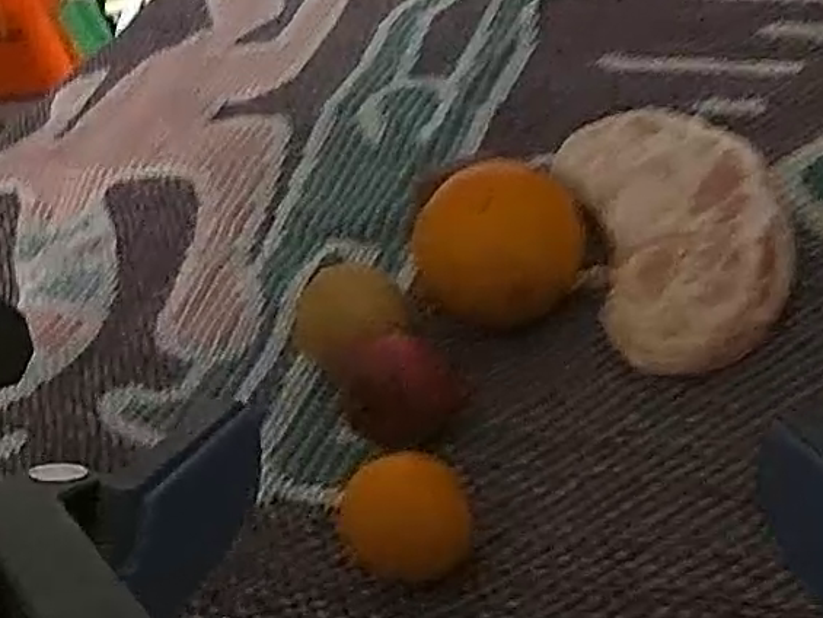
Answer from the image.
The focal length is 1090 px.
(1) Find the distance between the yellowish fruit at (350,308) and the camera. (Use can't see it if it's out of view.)
Solution: 23.5 cm
(2) Point to a red fruit, then give the depth in centimetres. (Use can't see it if it's out of view.)
Solution: (401,384), 21.8 cm
